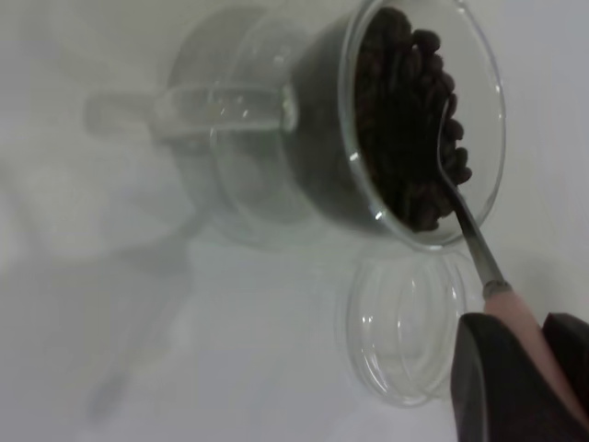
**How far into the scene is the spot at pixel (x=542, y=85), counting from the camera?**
Approximately 16.1 inches.

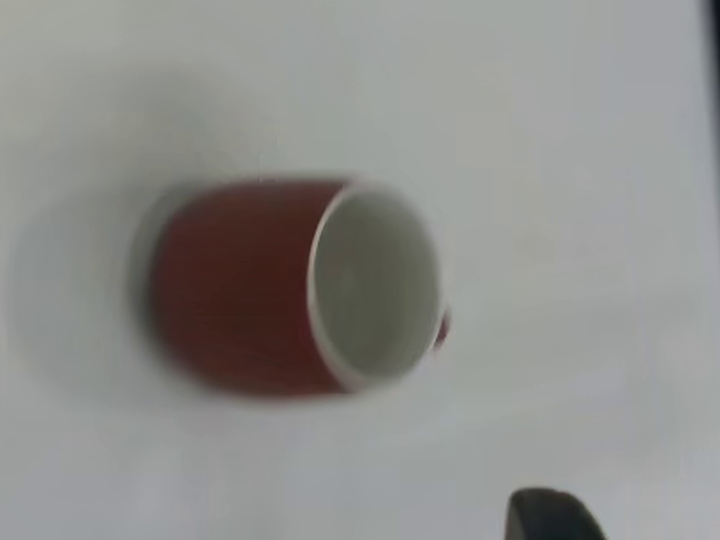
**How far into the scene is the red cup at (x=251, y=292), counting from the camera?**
Approximately 14.8 inches.

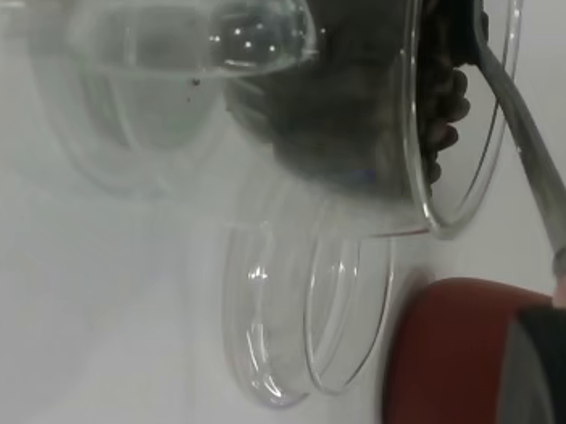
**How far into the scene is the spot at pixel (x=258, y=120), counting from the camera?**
Approximately 8.4 inches.

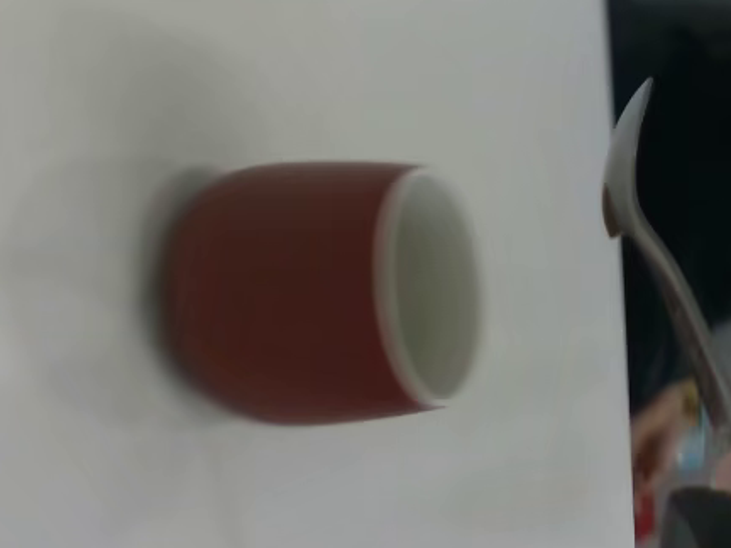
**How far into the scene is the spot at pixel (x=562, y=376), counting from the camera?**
Approximately 27.9 inches.

